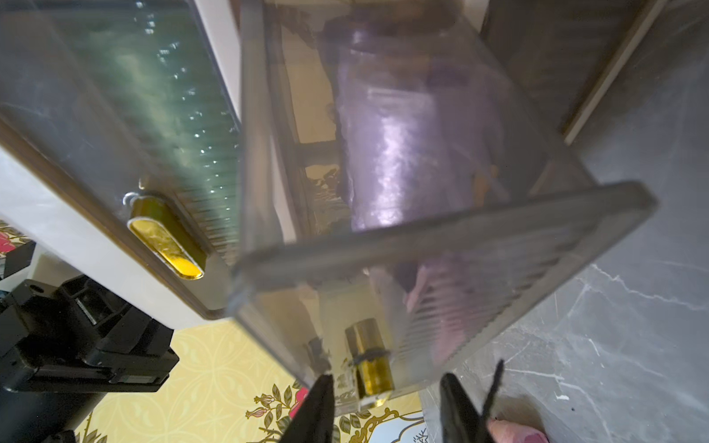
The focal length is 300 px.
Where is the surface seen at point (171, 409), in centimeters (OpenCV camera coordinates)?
(-39.3, 38.0, 68.5)

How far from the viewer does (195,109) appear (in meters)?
0.103

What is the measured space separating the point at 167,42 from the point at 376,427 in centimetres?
74.4

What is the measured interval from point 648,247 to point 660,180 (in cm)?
2.9

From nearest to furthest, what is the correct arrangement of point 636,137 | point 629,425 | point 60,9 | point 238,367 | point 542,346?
point 60,9
point 636,137
point 629,425
point 542,346
point 238,367

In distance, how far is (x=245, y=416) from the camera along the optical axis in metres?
0.691

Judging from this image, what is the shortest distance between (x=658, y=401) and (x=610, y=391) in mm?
26

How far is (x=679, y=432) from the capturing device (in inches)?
4.92

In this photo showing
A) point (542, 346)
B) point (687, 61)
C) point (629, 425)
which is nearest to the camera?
point (687, 61)

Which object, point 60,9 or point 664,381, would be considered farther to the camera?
point 664,381

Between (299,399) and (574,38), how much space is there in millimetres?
778

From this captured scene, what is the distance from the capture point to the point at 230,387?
71.0cm

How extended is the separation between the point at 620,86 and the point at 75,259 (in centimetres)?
26.1

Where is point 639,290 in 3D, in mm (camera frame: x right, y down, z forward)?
(138, 31, 134)

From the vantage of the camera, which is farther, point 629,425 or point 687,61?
point 629,425

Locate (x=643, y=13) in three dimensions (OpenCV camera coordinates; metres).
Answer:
(0.107, -0.072, 0.101)

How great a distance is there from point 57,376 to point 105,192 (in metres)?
0.143

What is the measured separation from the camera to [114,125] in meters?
0.105

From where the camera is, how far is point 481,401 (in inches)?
12.56

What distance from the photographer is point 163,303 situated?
18.8 cm

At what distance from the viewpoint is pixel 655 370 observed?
0.131 metres

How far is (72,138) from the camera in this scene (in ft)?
0.351

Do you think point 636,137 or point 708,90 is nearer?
point 708,90
